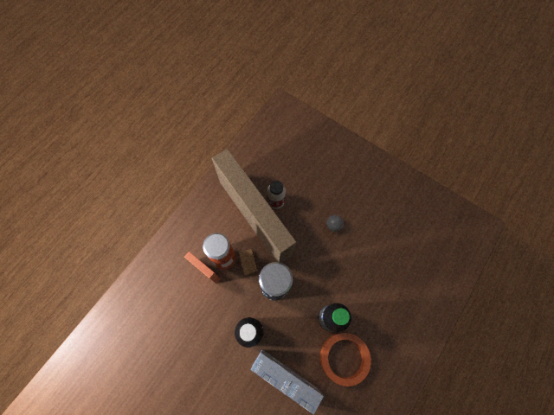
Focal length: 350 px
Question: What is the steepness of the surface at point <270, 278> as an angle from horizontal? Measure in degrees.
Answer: 0

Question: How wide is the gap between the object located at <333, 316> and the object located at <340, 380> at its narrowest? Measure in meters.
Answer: 0.007

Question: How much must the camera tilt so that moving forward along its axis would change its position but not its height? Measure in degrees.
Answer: 71

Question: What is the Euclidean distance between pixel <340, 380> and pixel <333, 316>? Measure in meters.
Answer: 0.163

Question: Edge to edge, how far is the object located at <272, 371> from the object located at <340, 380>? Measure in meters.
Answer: 0.032

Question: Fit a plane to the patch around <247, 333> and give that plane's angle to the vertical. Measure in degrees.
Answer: 90

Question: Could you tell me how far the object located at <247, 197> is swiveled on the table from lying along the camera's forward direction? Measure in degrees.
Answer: 39

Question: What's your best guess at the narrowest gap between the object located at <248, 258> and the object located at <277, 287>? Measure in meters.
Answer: 0.018

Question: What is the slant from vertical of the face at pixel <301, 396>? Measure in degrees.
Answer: 90

